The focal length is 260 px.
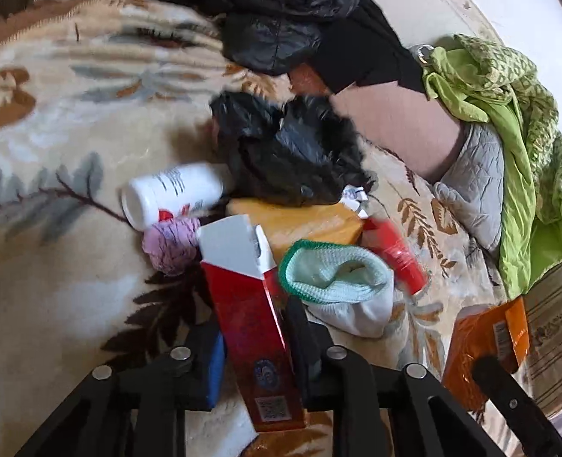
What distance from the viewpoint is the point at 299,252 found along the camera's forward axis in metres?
0.126

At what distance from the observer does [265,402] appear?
83 mm

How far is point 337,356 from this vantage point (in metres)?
0.076

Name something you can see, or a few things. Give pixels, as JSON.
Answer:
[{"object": "leaf-print blanket", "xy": [25, 206]}, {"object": "yellow packet", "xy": [303, 223]}]

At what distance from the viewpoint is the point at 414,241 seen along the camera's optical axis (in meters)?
0.322

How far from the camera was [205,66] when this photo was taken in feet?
0.981

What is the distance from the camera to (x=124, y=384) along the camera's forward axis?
0.192ft

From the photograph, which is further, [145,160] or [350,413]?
[145,160]

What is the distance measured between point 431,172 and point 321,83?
381 millimetres

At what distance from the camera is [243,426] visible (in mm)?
103

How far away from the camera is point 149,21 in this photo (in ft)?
0.932

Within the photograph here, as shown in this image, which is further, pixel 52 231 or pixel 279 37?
pixel 279 37

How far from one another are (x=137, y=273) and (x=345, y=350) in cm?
10.6

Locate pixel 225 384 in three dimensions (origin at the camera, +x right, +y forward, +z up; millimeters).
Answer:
(-26, 113, -78)

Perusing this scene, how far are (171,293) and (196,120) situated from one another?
0.434ft

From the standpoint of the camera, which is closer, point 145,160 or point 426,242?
point 145,160

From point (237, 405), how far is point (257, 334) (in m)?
0.057

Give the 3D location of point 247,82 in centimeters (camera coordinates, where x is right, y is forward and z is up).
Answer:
(-4.3, 32.9, 20.5)
